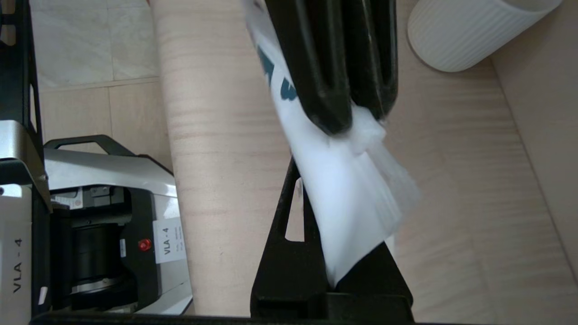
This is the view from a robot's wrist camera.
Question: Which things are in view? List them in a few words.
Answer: Black gripper, white plastic-looking item, white ribbed container, wood-grain surface, robot equipment, tiled floor

Question: Please compare the spot at pixel (168, 247) and the spot at pixel (456, 207) and say which is nearer to the camera.
Answer: Should be the spot at pixel (456, 207).

Question: Given the spot at pixel (510, 151) and the spot at pixel (135, 19), return the one closer to the camera.
Answer: It's the spot at pixel (510, 151).

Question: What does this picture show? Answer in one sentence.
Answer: A black gripper holds a crumpled white plastic-looking item with dark teal markings above a light wood-grain surface, with robot equipment on the left and a white ribbed container at the top right.

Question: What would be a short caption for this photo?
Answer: Robot gripper holding a white plastic item

